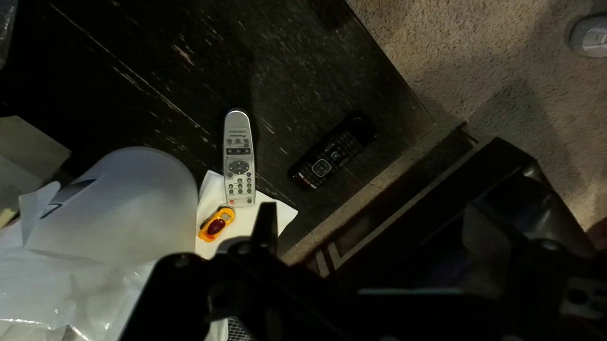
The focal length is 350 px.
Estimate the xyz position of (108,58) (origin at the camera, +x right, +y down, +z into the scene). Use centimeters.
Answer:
(-25.3, -14.7, 44.8)

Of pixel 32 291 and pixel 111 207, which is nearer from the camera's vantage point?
pixel 32 291

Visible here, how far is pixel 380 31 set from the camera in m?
0.875

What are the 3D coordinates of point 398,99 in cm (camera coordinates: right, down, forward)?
(14.5, -11.5, 54.4)

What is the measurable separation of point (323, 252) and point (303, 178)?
62.7 centimetres

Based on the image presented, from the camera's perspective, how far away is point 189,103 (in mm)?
491

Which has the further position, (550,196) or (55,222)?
(550,196)

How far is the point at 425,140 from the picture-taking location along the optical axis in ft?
3.408

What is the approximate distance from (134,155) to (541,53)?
3.511 feet

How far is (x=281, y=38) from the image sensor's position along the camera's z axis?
473mm

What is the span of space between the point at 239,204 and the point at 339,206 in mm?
175

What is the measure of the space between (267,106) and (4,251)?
0.346m

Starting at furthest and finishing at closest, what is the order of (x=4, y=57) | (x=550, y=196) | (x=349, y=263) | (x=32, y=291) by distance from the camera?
(x=349, y=263), (x=550, y=196), (x=4, y=57), (x=32, y=291)

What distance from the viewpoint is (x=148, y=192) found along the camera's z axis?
0.412m

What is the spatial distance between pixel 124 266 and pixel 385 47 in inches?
32.03

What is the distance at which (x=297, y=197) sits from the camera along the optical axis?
1.941ft

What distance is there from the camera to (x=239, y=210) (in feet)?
1.892

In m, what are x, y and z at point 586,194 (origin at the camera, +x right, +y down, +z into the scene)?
(1.003, 0.077, 1.243)

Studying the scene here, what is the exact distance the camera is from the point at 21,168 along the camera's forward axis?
408 mm

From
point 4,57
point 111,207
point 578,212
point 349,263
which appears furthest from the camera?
point 578,212

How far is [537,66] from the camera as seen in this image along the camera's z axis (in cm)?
99.0

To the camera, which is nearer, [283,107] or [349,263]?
[283,107]

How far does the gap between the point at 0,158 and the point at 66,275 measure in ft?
0.861
